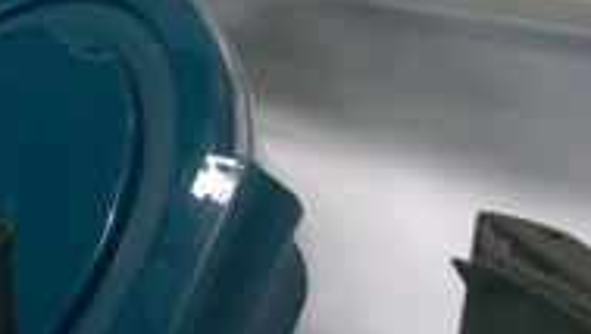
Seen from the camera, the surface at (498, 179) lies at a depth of 0.174 meters.
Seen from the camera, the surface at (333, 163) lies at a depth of 0.196 meters.
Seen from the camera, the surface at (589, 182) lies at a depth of 0.165 meters.
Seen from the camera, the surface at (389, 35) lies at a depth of 0.210 meters.
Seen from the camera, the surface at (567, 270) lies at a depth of 0.084 meters.
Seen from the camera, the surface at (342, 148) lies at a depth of 0.198 meters.
